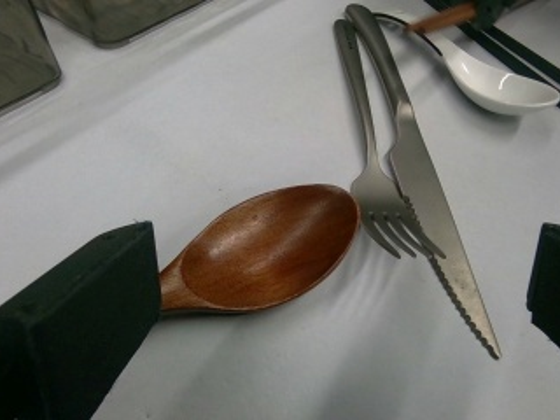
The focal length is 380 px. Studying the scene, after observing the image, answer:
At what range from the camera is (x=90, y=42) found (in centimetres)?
21.1

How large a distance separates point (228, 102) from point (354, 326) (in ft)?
0.411

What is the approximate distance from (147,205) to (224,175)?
1.32 inches

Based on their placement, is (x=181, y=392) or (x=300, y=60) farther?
(x=300, y=60)

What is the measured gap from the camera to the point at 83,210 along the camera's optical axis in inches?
5.96

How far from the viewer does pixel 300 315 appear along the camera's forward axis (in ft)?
0.437

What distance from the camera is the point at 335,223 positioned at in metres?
0.138

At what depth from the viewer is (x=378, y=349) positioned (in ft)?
0.420

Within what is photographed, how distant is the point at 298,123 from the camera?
0.190 m

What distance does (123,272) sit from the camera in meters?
0.077

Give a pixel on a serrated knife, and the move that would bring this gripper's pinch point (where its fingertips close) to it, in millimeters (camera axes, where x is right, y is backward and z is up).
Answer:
(427, 202), offset (47, -50, 11)

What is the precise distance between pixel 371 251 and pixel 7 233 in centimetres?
13.5

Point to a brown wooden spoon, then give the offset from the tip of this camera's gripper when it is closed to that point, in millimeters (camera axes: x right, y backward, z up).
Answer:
[263, 251], offset (-24, -25, -7)

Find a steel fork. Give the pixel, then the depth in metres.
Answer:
[371, 165], 0.174 metres

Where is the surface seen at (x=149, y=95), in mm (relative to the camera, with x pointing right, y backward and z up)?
(-64, -192, 56)

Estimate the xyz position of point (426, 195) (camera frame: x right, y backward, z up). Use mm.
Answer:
(65, -165, 7)

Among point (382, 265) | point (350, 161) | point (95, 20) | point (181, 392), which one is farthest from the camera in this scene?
point (95, 20)

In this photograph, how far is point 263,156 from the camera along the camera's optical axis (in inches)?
6.90
